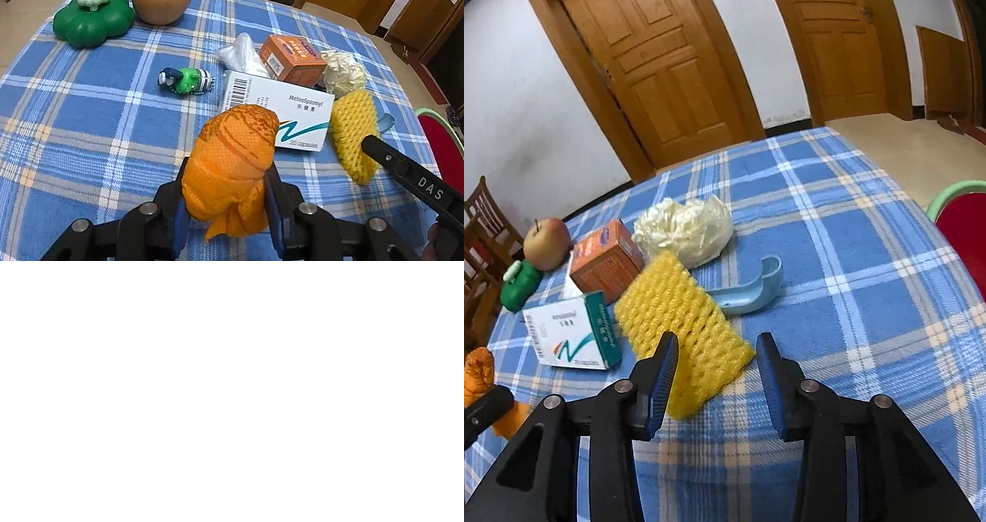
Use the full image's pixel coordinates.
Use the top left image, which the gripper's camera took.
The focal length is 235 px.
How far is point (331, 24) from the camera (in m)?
0.390
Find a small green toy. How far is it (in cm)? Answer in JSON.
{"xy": [186, 80], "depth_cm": 18.4}
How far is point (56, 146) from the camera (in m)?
0.133
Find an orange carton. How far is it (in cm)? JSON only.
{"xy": [291, 60], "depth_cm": 19.3}
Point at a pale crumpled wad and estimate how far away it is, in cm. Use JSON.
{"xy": [343, 72], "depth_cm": 21.7}
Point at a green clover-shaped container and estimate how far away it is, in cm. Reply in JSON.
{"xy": [93, 21], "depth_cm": 19.1}
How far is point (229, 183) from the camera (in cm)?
8.7
